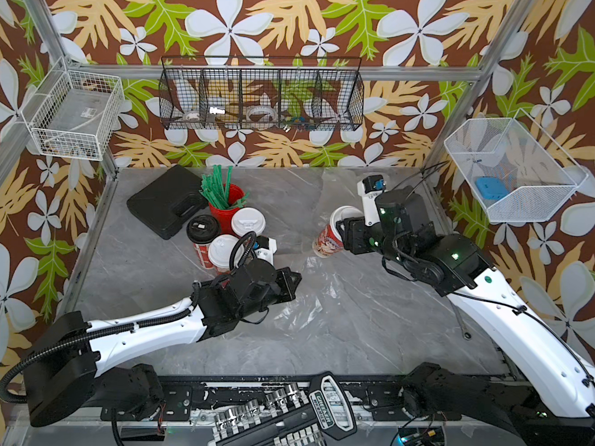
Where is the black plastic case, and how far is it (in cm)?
(168, 200), 107.3 cm
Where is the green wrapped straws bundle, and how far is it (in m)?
(216, 185), 0.962 m
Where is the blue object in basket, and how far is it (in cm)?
(490, 186), 82.2 cm
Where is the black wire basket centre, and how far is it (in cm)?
(218, 93), 101.1 cm
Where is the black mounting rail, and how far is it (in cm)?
(178, 399), 75.9 cm
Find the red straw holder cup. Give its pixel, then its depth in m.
(222, 218), 0.878 m
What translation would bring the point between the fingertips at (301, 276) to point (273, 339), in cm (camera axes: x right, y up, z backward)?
-6.5, -14.2, 1.3
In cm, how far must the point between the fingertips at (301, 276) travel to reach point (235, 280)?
23.2
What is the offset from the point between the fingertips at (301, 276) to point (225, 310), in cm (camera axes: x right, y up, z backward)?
-16.1, -2.2, 17.5
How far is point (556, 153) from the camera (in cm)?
71.6
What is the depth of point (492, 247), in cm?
92.2
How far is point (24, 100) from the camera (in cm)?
79.2
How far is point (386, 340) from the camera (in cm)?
85.0
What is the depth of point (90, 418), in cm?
74.8
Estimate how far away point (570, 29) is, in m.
0.697
